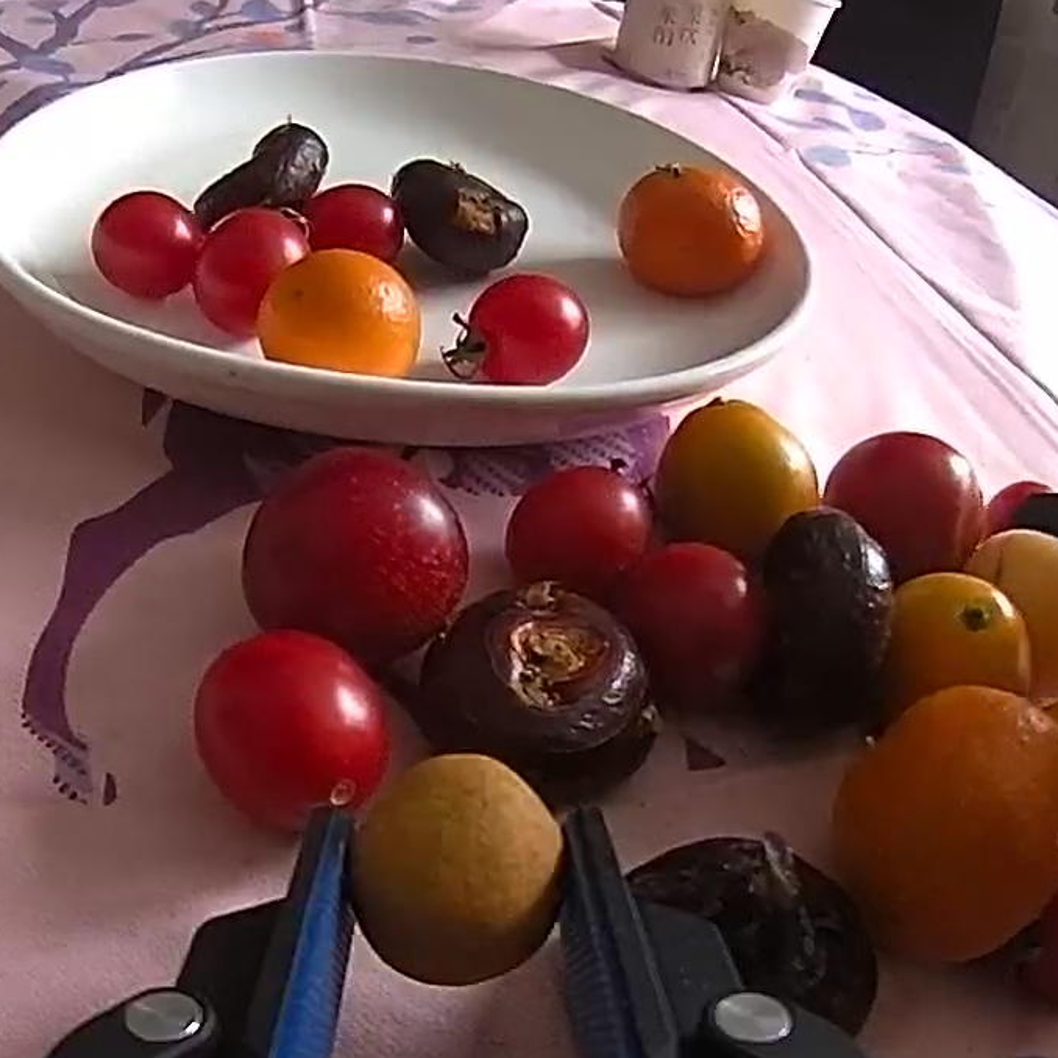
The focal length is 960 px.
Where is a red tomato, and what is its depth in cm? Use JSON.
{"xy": [289, 718], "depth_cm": 14.0}
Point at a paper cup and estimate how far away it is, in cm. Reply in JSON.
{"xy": [774, 21], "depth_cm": 50.1}
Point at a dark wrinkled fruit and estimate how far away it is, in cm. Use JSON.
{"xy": [791, 929], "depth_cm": 12.5}
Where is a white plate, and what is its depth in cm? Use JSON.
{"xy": [565, 155], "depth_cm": 34.8}
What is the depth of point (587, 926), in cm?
9.3
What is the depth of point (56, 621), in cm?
17.5
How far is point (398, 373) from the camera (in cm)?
21.5
